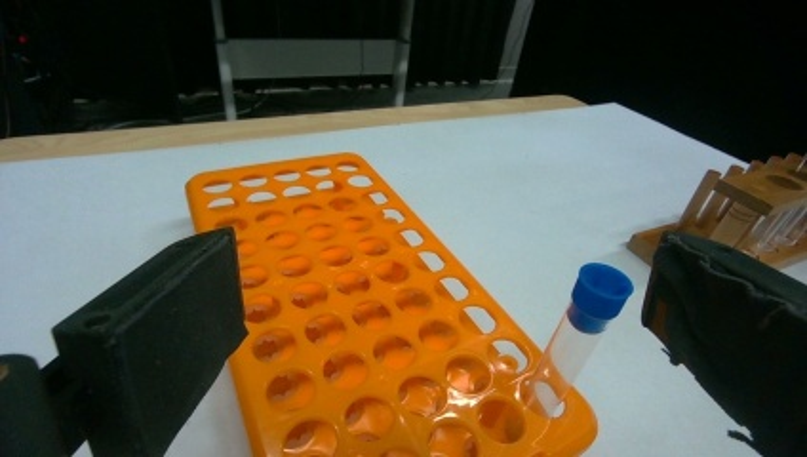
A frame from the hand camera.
### As the image shows it, is the orange rack at pixel 385,358 left or right of the blue cap at pixel 604,286?
Left.

### Toward the blue cap at pixel 604,286 in the image: is the orange rack at pixel 385,358 moved up or down?
Up.

